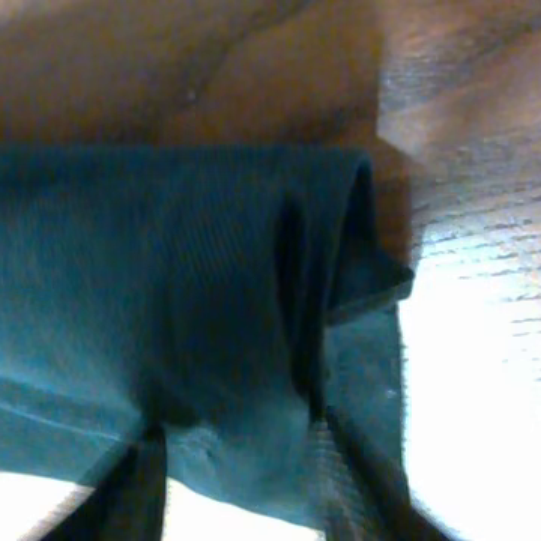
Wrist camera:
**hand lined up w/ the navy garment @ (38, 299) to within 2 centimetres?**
No

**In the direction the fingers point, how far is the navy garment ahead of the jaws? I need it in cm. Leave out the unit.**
1.6

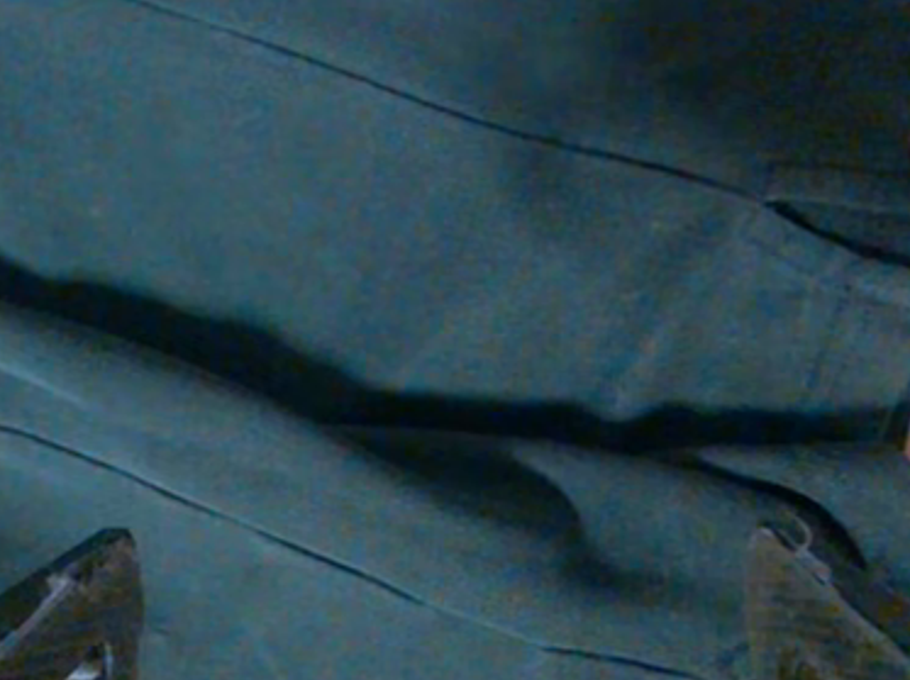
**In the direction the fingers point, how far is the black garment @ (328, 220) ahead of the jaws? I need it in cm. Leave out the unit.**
11.9

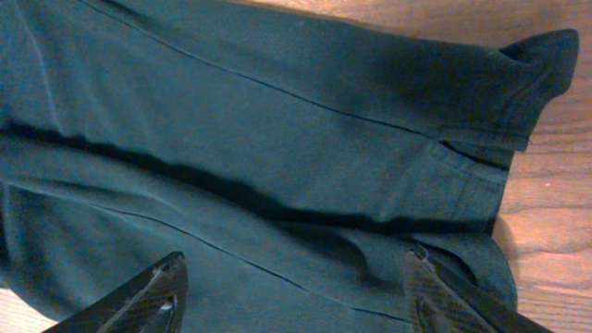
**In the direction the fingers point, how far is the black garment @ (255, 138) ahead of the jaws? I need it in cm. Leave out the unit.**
12.4

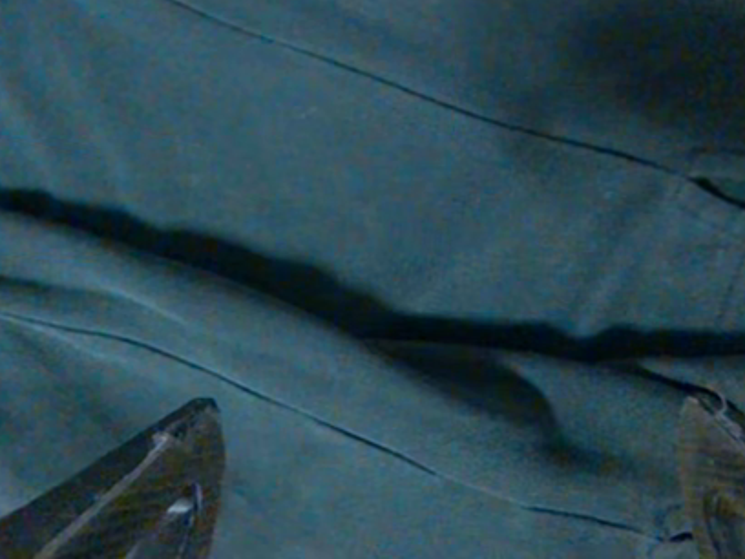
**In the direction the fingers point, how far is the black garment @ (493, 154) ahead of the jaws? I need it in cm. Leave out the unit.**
11.5

